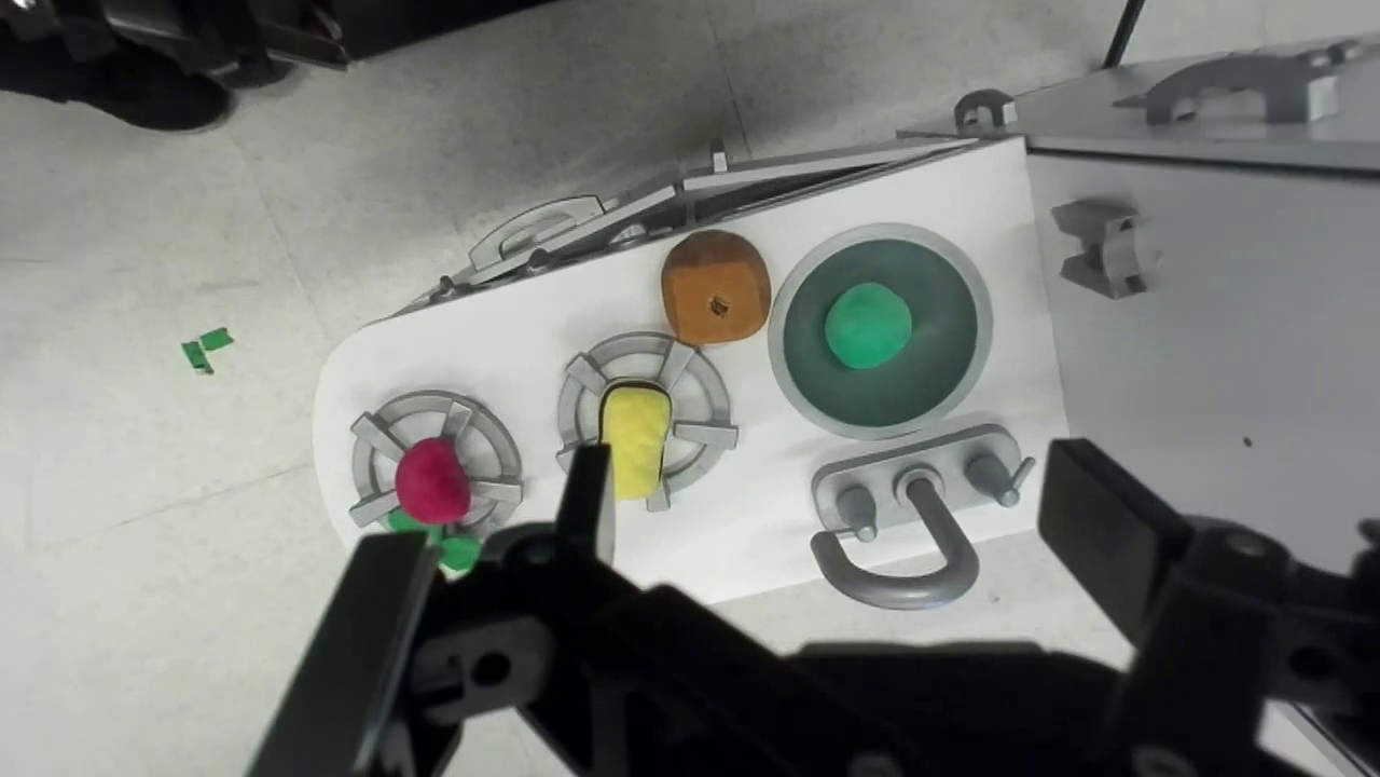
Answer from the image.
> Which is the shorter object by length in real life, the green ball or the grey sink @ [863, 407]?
green ball
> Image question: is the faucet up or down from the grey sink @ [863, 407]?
down
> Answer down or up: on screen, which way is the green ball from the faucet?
up
